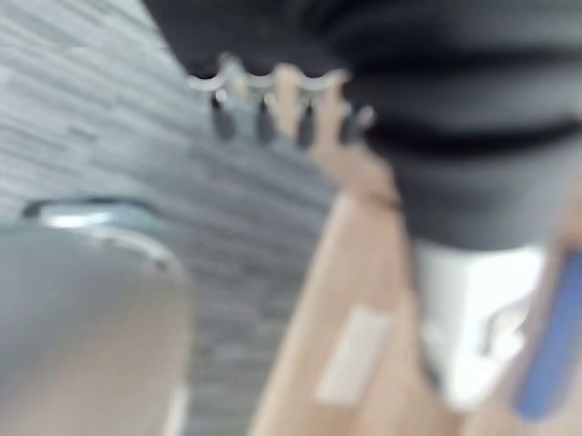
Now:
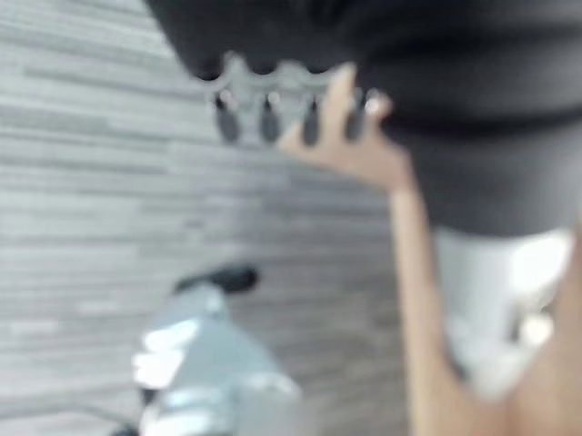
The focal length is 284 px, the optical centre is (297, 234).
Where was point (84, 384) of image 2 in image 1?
out of view
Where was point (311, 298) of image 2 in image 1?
[203, 267]
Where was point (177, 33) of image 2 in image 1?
on the gripper
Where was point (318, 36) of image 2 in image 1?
on the gripper
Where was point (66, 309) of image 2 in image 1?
out of view
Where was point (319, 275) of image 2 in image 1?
[222, 247]
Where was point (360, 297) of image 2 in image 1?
[259, 283]
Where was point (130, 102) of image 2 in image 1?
out of view
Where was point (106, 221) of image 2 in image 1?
out of view
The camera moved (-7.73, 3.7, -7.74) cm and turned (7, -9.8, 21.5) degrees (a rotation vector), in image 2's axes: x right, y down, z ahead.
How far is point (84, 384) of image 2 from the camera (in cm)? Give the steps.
Same point in image 1: out of view, so can't triangulate
Depth ≈ 52.7 cm
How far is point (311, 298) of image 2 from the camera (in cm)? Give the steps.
Same point in image 1: (203, 267)
Lens distortion: small
Corrected for the turn = (203, 267) rotated by (-7, 9.8, -21.5) degrees = (276, 324)
Parallax in x = 276 − 311 = -35 px
Pixels from centre = 276 − 297 = -21 px
Depth = (focal length × move right − pixels from centre × move ahead) ÷ parallax = (284 × (-7.73) − (-21) × (-7.74)) ÷ (-35) = (-2195.32 − 162.54) ÷ (-35) = -2357.86 ÷ (-35) = 67.4 cm
